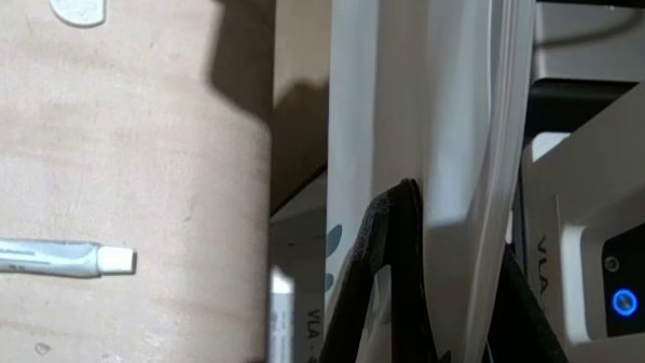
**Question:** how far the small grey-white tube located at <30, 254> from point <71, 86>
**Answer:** Approx. 0.07 meters.

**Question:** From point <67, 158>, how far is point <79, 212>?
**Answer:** Approx. 0.02 meters.

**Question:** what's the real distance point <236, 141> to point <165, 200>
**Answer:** Approx. 0.04 meters.

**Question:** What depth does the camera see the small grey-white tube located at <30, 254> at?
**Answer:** Approx. 0.26 meters.

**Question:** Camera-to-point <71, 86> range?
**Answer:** Approx. 0.29 meters.

